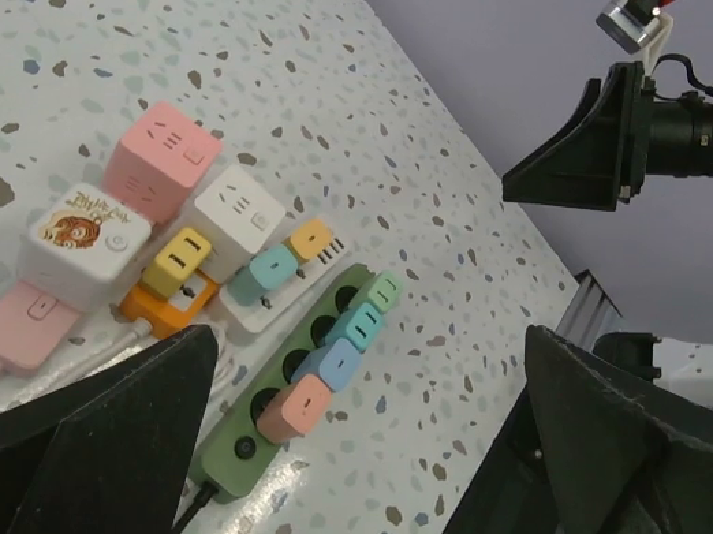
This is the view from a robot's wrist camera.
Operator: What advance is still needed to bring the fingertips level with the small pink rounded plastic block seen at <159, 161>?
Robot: About 22 cm.
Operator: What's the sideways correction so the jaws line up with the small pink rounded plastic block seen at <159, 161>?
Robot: About 16 cm left.
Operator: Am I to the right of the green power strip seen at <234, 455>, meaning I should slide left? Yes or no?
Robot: Yes
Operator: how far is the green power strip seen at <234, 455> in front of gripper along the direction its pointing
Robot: 6 cm forward.
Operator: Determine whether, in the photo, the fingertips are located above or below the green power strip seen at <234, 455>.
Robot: The fingertips appear above the green power strip seen at <234, 455> in the photo.
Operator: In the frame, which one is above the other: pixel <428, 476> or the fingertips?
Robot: In the frame, the fingertips are above pixel <428, 476>.
